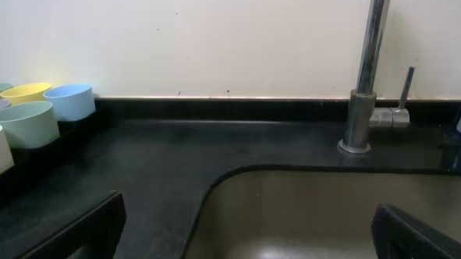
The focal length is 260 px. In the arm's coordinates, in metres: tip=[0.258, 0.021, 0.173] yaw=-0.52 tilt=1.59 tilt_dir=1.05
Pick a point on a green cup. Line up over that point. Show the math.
Green cup: pixel (28, 122)
Where the gripper would land: below the picture
Error right in the picture ≈ -0.329 m
Error up in the picture ≈ 0.248 m
Picture right, in the arm's axes = (cos(yaw), sin(yaw)) = (cos(-0.52), sin(-0.52)) = (0.868, -0.497)
Picture up, in the arm's axes = (-sin(yaw), cos(yaw)) = (0.497, 0.868)
Move = error right · picture right + error up · picture up = -0.329 · (0.868, -0.497) + 0.248 · (0.497, 0.868) = (-0.162, 0.379) m
Target = tip + move = (0.258, 0.021) + (-0.162, 0.379) = (0.096, 0.400) m
Distance to move = √((-0.162)² + 0.379²) = 0.412 m
Lined up before moving (within 0.02 m)? 0.412 ≥ 0.02, so no
